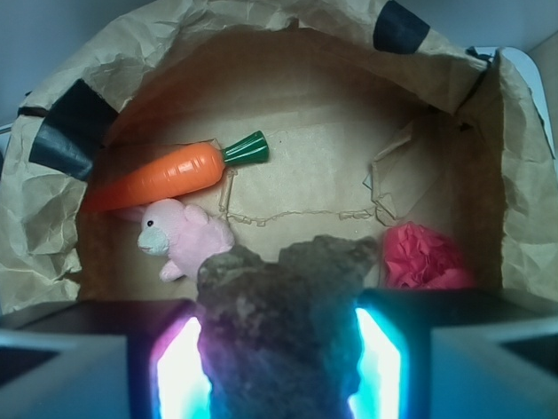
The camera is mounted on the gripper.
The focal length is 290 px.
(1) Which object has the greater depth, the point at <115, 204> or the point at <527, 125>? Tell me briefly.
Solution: My answer is the point at <115, 204>.
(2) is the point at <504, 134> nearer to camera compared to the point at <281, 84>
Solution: yep
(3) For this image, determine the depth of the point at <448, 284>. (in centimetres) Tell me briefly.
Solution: It's roughly 15.7 centimeters from the lens.
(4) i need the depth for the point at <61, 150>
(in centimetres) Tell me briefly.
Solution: The point at <61, 150> sits about 11.4 centimeters away.
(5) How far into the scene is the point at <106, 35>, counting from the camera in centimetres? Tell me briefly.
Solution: Approximately 12.1 centimeters.
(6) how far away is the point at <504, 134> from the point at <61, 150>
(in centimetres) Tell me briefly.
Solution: Somewhere around 17.4 centimeters.
